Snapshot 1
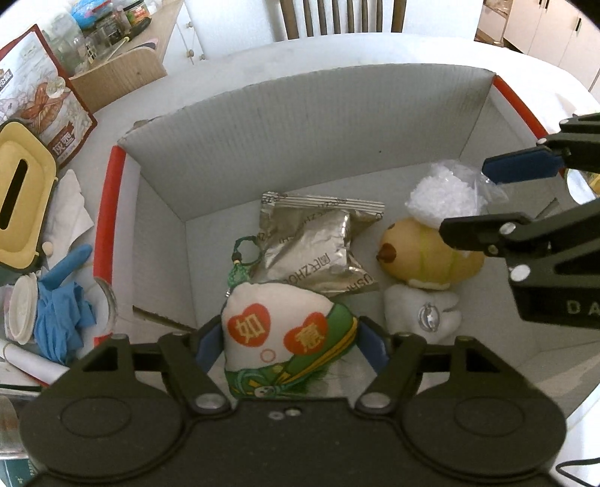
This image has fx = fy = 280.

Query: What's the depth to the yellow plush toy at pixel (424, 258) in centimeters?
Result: ~15.3 centimeters
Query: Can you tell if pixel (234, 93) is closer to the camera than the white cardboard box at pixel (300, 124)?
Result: yes
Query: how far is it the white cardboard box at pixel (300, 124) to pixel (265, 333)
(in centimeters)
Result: ~13.9 centimeters
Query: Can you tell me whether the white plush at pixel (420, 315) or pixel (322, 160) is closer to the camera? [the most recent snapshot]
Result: the white plush at pixel (420, 315)
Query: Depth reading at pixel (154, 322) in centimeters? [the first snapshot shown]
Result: ~14.8 centimeters
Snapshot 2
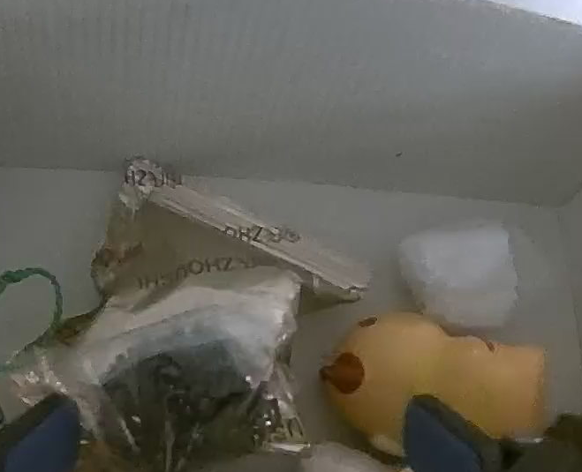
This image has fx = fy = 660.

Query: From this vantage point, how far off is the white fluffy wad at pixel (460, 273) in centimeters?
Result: ~23.2 centimeters
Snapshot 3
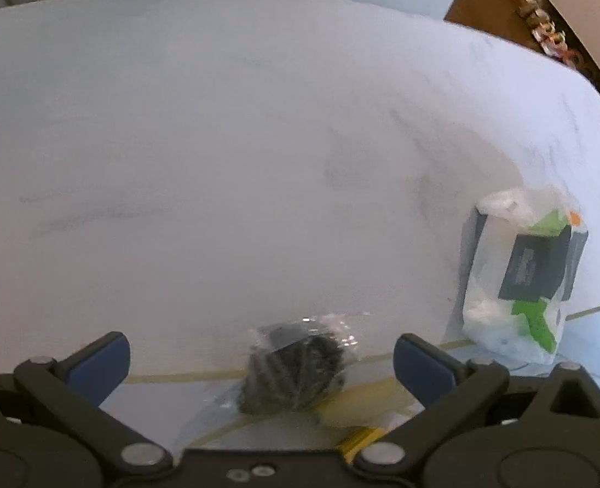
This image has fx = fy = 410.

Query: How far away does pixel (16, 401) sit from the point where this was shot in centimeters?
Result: ~7.2 centimeters
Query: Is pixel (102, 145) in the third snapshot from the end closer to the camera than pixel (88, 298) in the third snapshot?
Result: no
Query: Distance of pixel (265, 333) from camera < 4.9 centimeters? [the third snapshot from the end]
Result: no
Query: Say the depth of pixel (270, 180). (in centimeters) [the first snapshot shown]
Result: ~21.9 centimeters
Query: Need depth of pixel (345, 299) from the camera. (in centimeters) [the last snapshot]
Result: ~22.5 centimeters
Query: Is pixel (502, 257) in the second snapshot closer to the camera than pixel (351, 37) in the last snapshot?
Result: yes
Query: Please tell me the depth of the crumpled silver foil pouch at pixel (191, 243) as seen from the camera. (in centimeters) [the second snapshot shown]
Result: ~22.3 centimeters
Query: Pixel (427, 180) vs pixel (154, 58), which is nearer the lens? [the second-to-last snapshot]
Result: pixel (154, 58)
